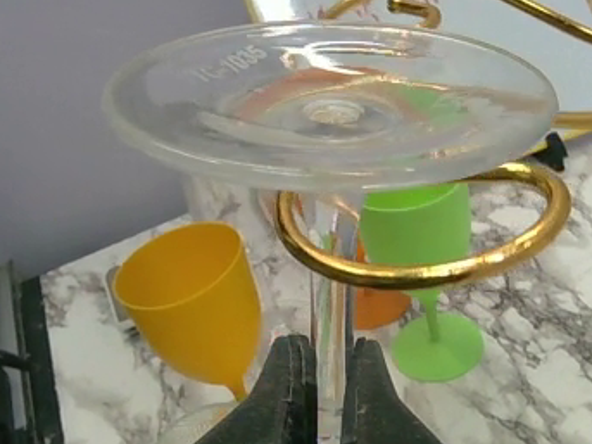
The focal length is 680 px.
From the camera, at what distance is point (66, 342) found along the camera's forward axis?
673mm

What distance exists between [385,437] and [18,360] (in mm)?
632

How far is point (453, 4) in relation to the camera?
70.5cm

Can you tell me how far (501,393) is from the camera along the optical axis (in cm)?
48.2

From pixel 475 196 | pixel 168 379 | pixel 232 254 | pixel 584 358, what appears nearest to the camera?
pixel 232 254

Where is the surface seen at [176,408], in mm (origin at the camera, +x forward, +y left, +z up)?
(561, 98, -154)

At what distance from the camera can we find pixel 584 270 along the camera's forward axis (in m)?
0.564

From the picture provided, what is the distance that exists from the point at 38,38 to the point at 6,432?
396 mm

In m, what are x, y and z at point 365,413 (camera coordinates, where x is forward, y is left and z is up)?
(0.095, -0.010, -0.027)

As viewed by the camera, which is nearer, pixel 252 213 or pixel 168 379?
pixel 252 213

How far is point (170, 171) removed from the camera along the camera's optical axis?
840mm

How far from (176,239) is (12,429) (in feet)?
0.866

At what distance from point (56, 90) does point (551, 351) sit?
1.875ft

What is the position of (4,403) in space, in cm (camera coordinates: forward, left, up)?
(61.0, 25.6, -16.0)

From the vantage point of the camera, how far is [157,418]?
0.556 m

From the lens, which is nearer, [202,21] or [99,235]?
[202,21]

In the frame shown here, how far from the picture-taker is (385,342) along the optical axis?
0.556 m

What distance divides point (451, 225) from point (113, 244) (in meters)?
0.527

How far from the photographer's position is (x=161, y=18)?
0.763m

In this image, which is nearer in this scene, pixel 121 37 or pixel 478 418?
pixel 478 418

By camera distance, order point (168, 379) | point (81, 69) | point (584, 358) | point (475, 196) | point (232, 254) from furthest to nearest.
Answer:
point (81, 69)
point (475, 196)
point (168, 379)
point (584, 358)
point (232, 254)

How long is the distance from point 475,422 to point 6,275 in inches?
22.70

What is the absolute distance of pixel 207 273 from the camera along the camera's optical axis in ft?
1.511
